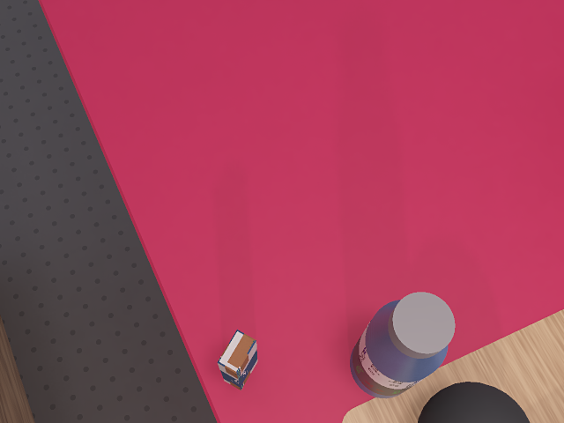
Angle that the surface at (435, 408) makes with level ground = 65 degrees
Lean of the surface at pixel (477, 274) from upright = 90 degrees
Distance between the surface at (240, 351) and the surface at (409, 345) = 0.096 meters
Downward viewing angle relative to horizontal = 67 degrees
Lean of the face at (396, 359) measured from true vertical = 19 degrees
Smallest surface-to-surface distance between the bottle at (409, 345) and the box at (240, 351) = 0.060 meters
